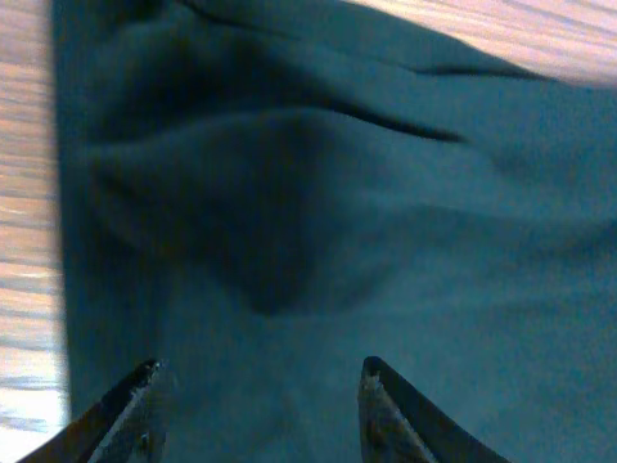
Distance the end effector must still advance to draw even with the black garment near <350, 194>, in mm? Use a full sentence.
The remaining forward travel before the fingers are even with the black garment near <350, 194> is 83 millimeters.
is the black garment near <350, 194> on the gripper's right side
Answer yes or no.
yes
